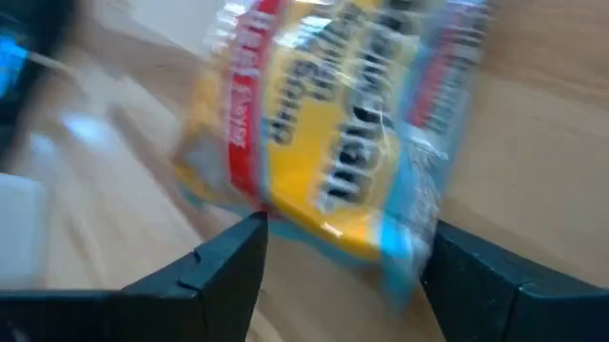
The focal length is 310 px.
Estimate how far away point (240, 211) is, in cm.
11.7
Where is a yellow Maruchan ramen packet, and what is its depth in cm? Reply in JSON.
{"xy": [328, 118], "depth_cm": 9.6}
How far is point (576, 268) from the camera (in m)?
0.085
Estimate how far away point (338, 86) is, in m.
0.097
